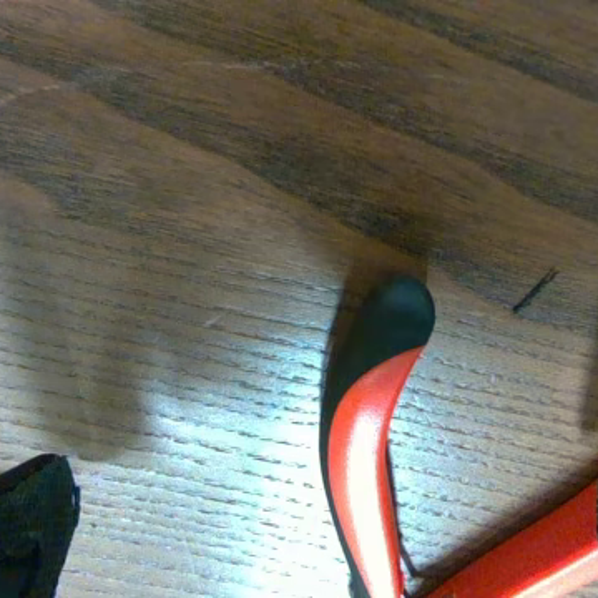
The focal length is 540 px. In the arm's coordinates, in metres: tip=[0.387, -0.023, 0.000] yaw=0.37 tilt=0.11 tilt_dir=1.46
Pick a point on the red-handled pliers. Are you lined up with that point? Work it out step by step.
Red-handled pliers: at (545, 562)
Where the gripper would land: (336, 490)
Offset right in the picture ≈ 0.041 m
Offset up in the picture ≈ -0.020 m
Picture right, in the arm's axes = (cos(yaw), sin(yaw)) = (cos(0.37), sin(0.37)) = (0.932, 0.362)
Picture up, in the arm's axes = (-sin(yaw), cos(yaw)) = (-0.362, 0.932)
Move = offset right * picture right + offset up * picture up = 0.041 * (0.932, 0.362) + (-0.020) * (-0.362, 0.932) = (0.045, -0.004) m
New position = tip + move = (0.387, -0.023) + (0.045, -0.004) = (0.432, -0.027) m
Distance to move = sqrt(0.045^2 + (-0.004)^2) = 0.045 m
Lined up (within 0.02 m)? 0.045 >= 0.02, so no
